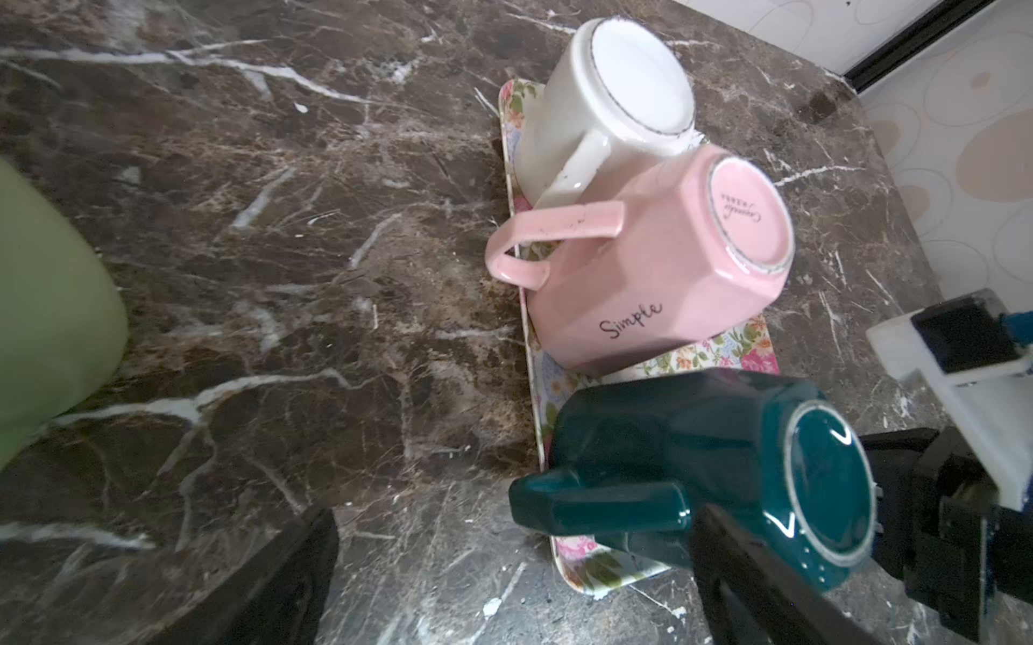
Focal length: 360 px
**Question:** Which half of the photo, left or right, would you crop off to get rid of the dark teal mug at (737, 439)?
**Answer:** right

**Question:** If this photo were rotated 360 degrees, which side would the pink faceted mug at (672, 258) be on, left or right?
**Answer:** right

